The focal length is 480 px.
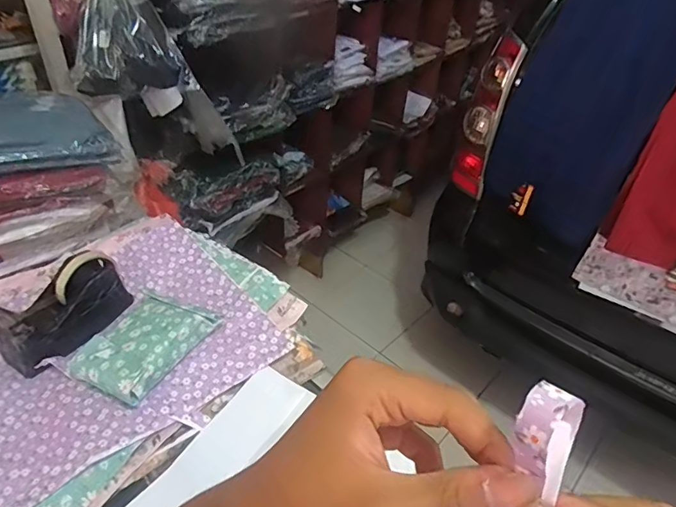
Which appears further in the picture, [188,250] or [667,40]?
[667,40]

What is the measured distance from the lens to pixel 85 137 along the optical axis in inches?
27.00

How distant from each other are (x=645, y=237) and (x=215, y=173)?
3.737 feet

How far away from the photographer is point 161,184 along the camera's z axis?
1.243m

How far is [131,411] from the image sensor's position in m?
0.528

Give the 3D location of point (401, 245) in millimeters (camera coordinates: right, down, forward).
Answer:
(321, -43, 2531)

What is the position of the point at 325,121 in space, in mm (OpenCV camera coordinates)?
(-48, -488, 1779)

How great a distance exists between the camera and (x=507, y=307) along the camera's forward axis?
1.521 metres

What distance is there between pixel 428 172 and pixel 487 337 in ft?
3.953

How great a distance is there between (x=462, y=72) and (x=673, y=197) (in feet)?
5.398

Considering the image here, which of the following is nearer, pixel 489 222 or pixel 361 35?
pixel 489 222

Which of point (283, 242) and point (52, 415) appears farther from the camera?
point (283, 242)

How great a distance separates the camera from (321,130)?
1.786 meters

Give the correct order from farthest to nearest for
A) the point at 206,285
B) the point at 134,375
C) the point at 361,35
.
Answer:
1. the point at 361,35
2. the point at 206,285
3. the point at 134,375

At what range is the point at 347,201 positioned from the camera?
2.126 metres

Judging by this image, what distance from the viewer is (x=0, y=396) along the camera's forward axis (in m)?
0.537

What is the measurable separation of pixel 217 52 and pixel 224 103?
131 millimetres

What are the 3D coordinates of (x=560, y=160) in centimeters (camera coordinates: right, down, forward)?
(51.6, -21.7, 116.2)

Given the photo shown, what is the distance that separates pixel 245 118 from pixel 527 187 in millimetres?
794

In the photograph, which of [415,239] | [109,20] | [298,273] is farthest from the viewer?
[415,239]

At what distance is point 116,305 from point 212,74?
0.856m

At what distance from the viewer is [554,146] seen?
1167 millimetres

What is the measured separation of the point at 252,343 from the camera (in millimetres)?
616
